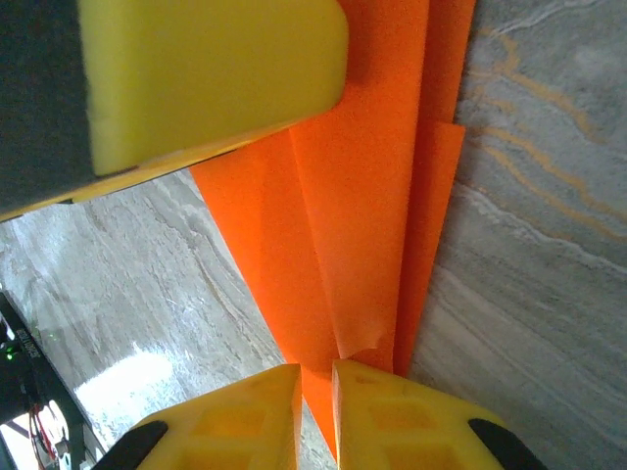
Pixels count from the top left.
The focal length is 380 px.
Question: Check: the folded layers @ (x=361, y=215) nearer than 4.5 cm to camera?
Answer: no

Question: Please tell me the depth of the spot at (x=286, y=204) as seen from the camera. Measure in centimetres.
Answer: 9.4 cm

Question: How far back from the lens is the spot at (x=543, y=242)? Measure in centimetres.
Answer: 6.2 cm

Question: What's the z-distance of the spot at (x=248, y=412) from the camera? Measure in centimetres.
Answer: 7.1 cm

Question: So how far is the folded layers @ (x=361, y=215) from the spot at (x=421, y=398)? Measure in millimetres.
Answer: 37 mm

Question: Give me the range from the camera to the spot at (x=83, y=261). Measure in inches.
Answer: 8.2 in

